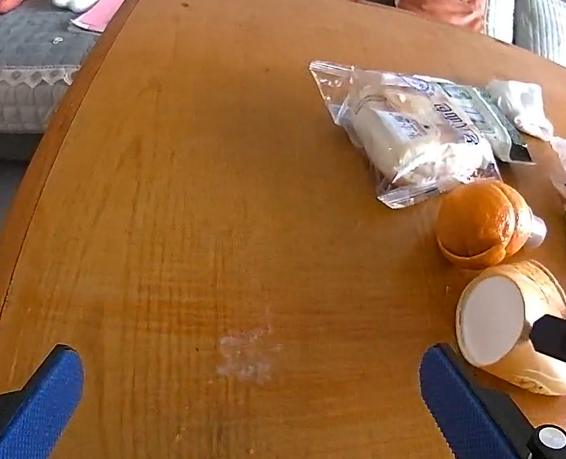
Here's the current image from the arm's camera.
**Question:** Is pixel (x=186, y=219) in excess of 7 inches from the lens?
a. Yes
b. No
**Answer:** a.

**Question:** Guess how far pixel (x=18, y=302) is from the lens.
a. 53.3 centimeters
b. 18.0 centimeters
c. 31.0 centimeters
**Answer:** b.

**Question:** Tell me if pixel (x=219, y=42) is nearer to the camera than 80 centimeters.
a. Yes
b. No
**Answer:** a.

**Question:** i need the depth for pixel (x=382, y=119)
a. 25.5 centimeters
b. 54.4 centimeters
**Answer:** a.

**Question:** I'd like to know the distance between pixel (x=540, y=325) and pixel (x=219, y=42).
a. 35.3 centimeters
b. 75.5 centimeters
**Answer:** a.

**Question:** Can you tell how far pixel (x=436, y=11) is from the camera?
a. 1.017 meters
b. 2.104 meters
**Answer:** a.

